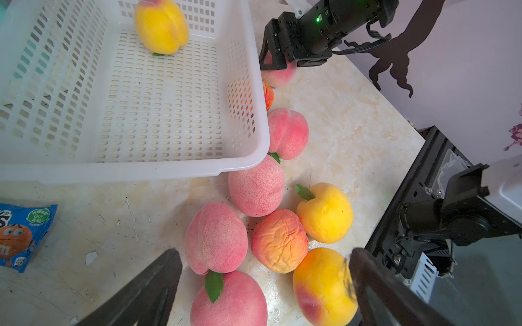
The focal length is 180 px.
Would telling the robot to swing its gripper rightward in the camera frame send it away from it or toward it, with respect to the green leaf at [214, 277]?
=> Away from it.
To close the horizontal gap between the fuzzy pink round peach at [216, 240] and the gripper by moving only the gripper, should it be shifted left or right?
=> Left.
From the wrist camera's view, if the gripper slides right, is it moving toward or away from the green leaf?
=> Away from.
